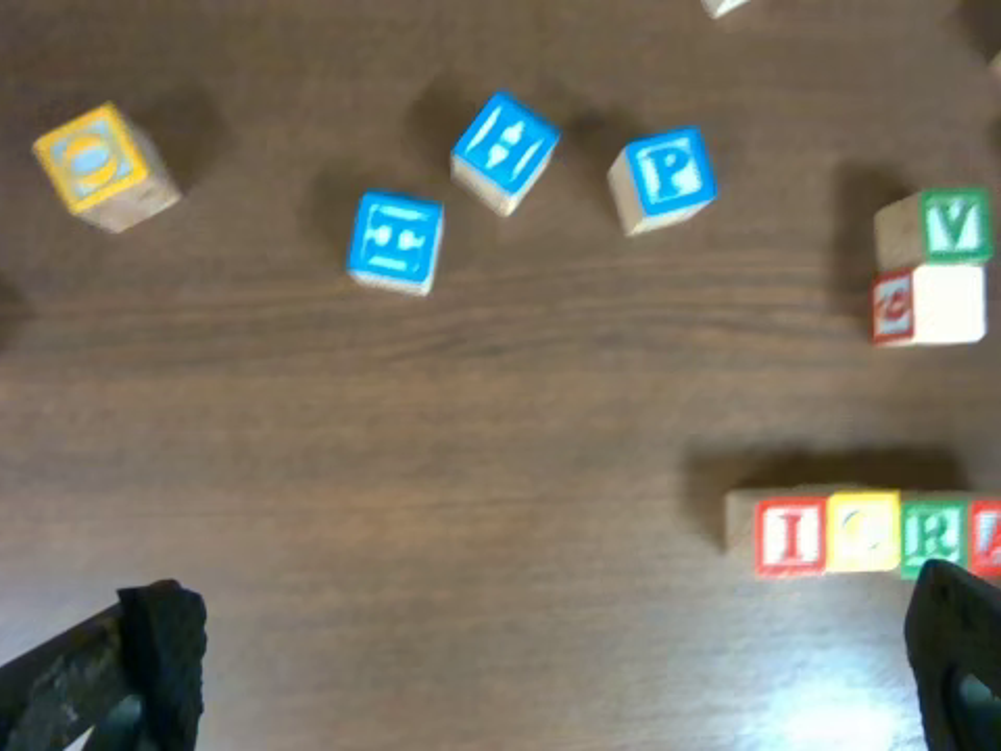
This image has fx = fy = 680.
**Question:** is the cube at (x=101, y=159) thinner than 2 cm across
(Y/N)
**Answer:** N

